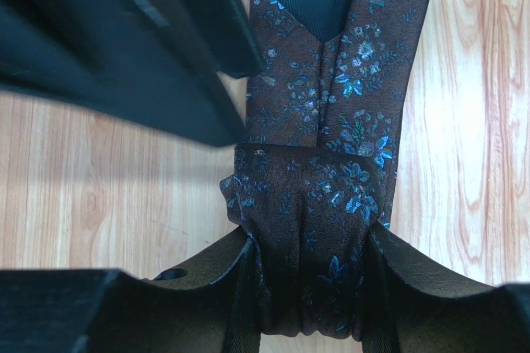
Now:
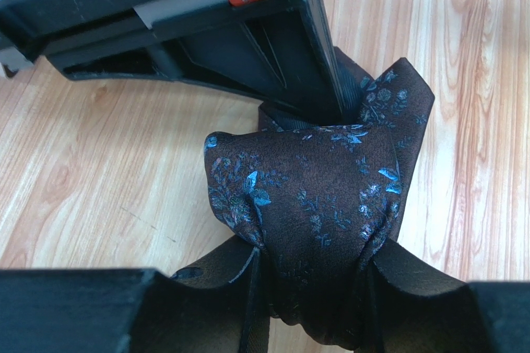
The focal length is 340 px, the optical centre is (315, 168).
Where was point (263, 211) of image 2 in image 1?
moved
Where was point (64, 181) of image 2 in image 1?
[95, 206]
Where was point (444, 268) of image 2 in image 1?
[485, 218]
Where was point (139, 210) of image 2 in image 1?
[168, 220]
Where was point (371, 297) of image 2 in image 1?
on the gripper
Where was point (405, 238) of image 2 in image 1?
[437, 194]
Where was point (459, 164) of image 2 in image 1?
[489, 99]
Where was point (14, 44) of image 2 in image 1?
moved
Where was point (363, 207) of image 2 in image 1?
moved
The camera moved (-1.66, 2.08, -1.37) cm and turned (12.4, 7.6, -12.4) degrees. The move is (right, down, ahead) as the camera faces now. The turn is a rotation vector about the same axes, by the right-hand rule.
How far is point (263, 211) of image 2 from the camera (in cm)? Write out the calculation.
Match in image 1: it moved, so can't triangulate
Depth by eye ~ 9.1 cm
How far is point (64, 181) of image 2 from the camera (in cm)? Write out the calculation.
Match in image 1: (95, 206)
Lens distortion: small
With the camera's turn undone = (95, 206) rotated by (-12.4, -7.6, 12.4) degrees = (3, 230)
Parallax in x = 3 - 64 = -61 px
Pixels from centre = 3 - 315 = -312 px
Depth = (focal length * move right - pixels from centre * move ahead) / parallax = (340 * (-1.66) - (-312) * (-1.37)) / (-61) = (-564.4 - 427.44) / (-61) = -991.84 / (-61) = 16.3 cm
